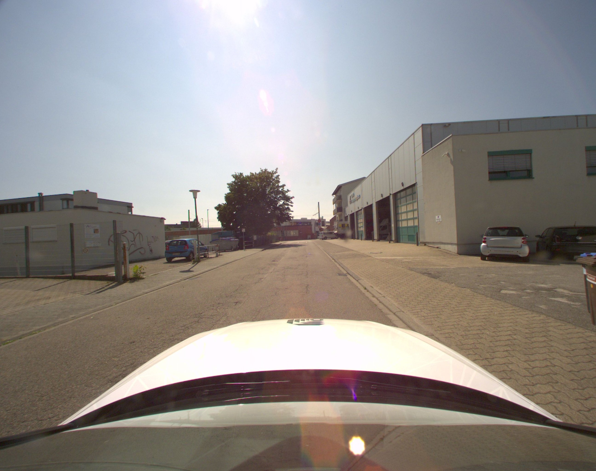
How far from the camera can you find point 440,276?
21.3 feet

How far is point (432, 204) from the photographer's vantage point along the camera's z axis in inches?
591

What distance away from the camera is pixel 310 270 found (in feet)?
31.7

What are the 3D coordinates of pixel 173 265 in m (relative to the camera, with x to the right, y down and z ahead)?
(-7.09, 1.73, 12.30)

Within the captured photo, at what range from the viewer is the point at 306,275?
867 centimetres

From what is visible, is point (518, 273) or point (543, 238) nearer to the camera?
point (518, 273)

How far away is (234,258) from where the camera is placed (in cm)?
1637

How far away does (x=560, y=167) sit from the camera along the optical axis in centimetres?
1259

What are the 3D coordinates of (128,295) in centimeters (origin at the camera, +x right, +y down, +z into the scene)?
(-513, 180, 660)

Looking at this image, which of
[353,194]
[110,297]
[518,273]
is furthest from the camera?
[353,194]

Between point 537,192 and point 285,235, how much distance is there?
68078 mm

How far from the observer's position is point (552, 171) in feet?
41.2

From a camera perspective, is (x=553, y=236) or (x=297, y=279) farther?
(x=553, y=236)

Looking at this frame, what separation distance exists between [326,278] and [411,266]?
3.51 metres

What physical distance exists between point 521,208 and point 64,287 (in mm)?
21323

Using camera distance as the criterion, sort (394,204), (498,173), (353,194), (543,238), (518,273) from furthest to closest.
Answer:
1. (353,194)
2. (394,204)
3. (498,173)
4. (543,238)
5. (518,273)

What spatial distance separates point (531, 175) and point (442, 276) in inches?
464

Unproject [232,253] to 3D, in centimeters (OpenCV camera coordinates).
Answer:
(-625, 173, 2012)

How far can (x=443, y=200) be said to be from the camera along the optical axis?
1380cm

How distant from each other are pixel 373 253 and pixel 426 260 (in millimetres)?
4132

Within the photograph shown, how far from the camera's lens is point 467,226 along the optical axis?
1265cm

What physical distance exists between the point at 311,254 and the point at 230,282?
10.3m

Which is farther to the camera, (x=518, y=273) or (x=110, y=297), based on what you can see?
(x=518, y=273)
